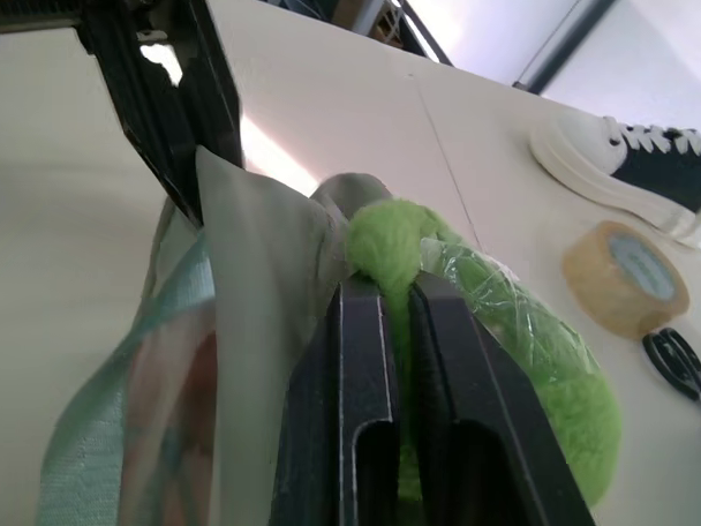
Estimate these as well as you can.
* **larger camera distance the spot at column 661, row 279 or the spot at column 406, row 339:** spot at column 661, row 279
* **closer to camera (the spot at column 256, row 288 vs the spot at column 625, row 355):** spot at column 256, row 288
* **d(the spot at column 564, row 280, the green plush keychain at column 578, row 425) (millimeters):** 403
